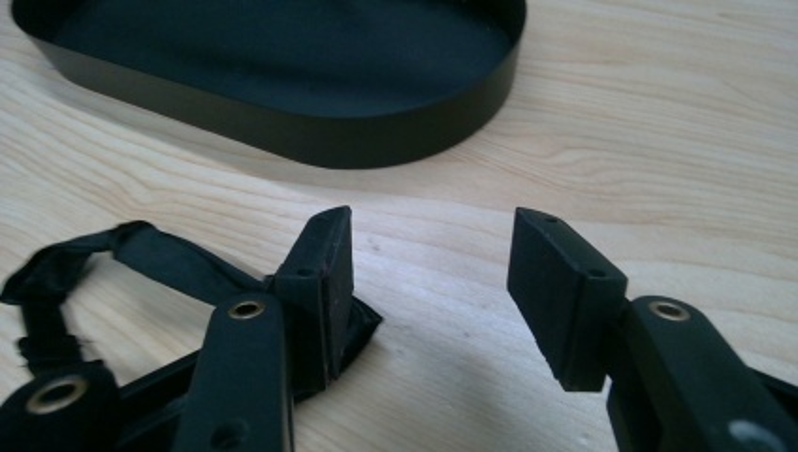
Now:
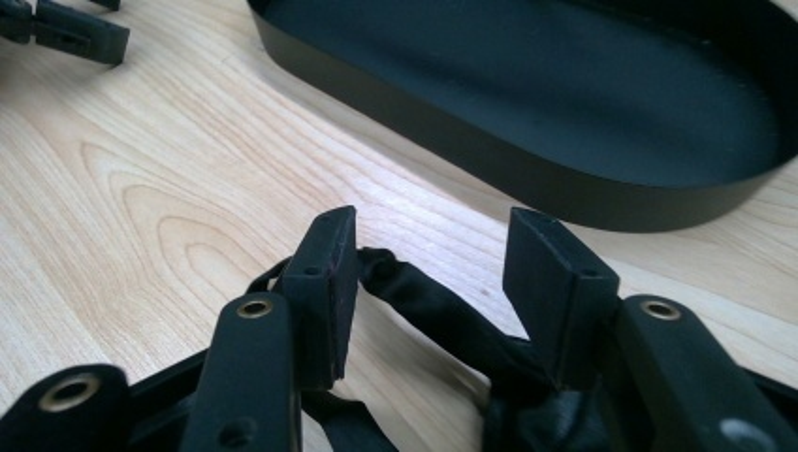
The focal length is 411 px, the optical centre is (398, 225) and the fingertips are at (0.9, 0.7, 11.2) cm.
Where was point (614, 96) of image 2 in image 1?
[383, 56]
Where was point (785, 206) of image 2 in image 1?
[517, 120]
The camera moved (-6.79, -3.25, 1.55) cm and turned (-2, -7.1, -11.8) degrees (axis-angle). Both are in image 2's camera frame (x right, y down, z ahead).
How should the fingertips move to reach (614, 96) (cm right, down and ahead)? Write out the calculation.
In image 1: (383, 56)
Lens distortion: small
Without the rotation = (383, 56) rotated by (2, 7.1, 11.8) degrees = (471, 43)
Shift in x = 471 - 614 = -143 px
Pixels from centre = 471 - 398 = 73 px
Depth = (focal length · move right - pixels from centre · move ahead) / shift = (411 · (-6.79) - 73 · 1.55) / (-143) = (-2790.69 - 113.15) / (-143) = -2903.84 / (-143) = 20.3 cm
Right of the camera = (x - centre x) · depth / focal length = (614 - 398) · 20.3 / 411 = 10.7 cm
Down from the camera = (y - centre y) · depth / focal length = (96 - 225) · 20.3 / 411 = -6.4 cm
From the fingertips = (right, down, depth) - fingertips = (10.7, -6.4, 20.3) - (0.9, 0.7, 11.2) = (9.8, -7.1, 9.1) cm
Between the fingers? no
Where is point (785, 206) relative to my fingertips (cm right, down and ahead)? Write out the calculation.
In image 1: (517, 120)
Lens distortion: small
Without the rotation = (517, 120) rotated by (2, 7.1, 11.8) degrees = (598, 133)
Shift in x = 598 - 785 = -187 px
Pixels from centre = 598 - 398 = 200 px
Depth = (focal length · move right - pixels from centre · move ahead) / shift = (411 · (-6.79) - 200 · 1.55) / (-187) = (-2790.69 - 310) / (-187) = -3100.69 / (-187) = 16.6 cm
Right of the camera ≈ 15.8 cm
Down from the camera ≈ -0.8 cm
From the fingertips = (right, down, depth) - fingertips = (15.8, -0.8, 16.6) - (0.9, 0.7, 11.2) = (14.9, -1.5, 5.4) cm
Between the fingers? no
